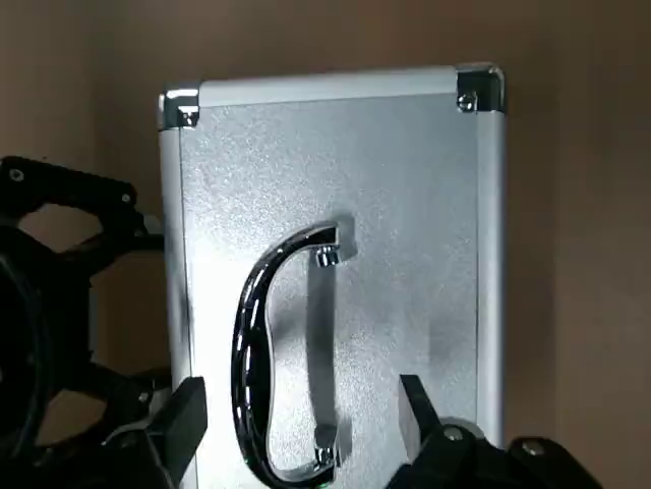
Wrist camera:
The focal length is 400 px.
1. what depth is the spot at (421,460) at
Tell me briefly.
In this image, the depth of the spot at (421,460) is roughly 0.088 m.
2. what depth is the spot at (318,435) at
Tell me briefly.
In this image, the depth of the spot at (318,435) is roughly 0.181 m.
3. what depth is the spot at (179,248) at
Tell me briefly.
In this image, the depth of the spot at (179,248) is roughly 0.184 m.
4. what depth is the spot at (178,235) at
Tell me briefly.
In this image, the depth of the spot at (178,235) is roughly 0.183 m.
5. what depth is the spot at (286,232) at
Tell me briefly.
In this image, the depth of the spot at (286,232) is roughly 0.180 m.
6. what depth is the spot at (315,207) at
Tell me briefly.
In this image, the depth of the spot at (315,207) is roughly 0.178 m.
